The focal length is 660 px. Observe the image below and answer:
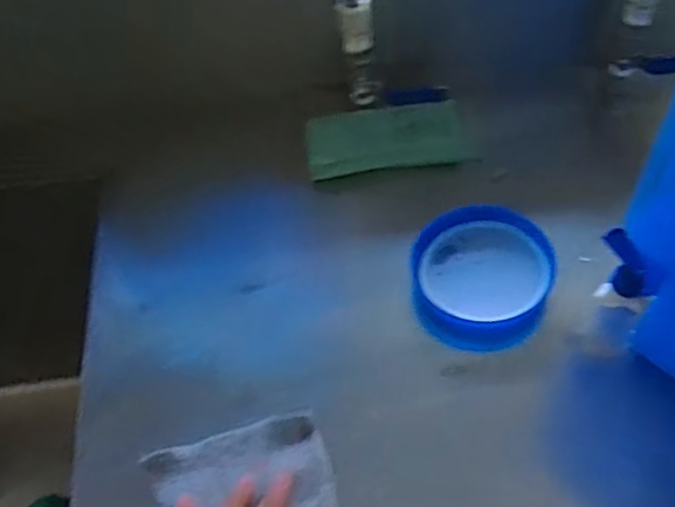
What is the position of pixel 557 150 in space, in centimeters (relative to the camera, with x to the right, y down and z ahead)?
(26.8, -12.4, 80.0)

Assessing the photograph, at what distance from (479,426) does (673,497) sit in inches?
6.86

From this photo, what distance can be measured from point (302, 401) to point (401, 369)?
0.280 feet

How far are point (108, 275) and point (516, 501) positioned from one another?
0.401m

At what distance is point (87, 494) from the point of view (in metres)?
0.507

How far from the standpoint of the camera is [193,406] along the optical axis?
1.761 ft

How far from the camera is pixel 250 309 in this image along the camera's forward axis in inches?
23.01

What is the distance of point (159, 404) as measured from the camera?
1.788 ft

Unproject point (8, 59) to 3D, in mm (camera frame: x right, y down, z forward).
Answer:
(-308, -179, 722)

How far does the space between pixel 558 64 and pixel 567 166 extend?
0.118 metres

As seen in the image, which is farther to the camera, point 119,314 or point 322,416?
point 119,314

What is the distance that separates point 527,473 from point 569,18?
0.500 meters

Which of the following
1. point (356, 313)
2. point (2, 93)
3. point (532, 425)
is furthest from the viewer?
point (2, 93)

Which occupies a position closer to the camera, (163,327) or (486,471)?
(486,471)

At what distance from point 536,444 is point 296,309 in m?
0.237

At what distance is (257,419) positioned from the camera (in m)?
0.521

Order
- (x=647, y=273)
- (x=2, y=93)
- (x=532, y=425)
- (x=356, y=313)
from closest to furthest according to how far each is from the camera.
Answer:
(x=647, y=273) → (x=532, y=425) → (x=356, y=313) → (x=2, y=93)

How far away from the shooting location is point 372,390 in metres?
0.533

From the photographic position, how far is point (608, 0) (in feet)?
2.360

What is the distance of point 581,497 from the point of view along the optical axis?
1.698ft

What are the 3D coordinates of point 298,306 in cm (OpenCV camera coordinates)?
(-3.2, 4.8, 59.2)

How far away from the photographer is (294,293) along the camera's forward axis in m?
0.607

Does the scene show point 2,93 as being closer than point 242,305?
No
